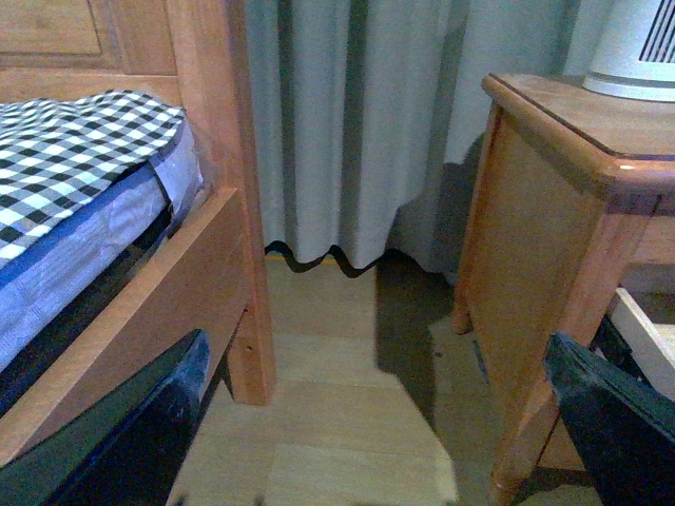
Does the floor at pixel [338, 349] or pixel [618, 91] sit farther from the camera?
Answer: The floor at pixel [338, 349].
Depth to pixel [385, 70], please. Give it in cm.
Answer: 77.7 cm.
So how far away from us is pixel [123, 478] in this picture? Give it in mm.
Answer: 70 mm.
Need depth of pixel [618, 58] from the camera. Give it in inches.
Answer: 19.3 in.
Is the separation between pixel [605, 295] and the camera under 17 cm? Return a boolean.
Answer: False
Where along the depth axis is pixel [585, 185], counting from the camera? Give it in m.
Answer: 0.353 m.
